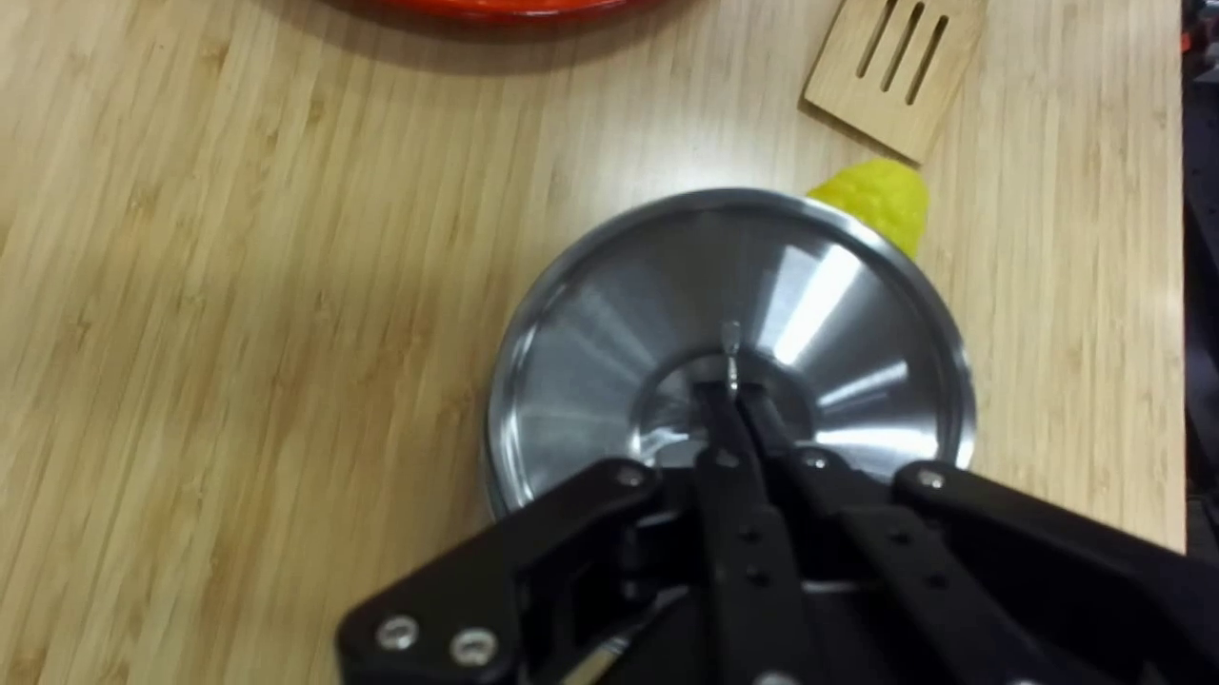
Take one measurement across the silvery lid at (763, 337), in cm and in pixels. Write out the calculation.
Actual size: about 11.1 cm
Endpoints: (496, 362), (952, 321)
Size in the image = sqrt((952 - 496)^2 + (362 - 321)^2) = 458 px
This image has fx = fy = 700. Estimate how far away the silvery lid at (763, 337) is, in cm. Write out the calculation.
Distance = focal length * actual size / size in the image = 700 * 11.1 / 458 = 17.0 cm
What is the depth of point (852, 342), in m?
0.171
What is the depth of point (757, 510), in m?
0.104
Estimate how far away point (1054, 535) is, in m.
0.105
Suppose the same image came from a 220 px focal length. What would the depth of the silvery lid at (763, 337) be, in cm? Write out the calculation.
Distance = focal length * actual size / size in the image = 220 * 11.1 / 458 = 5.3 cm
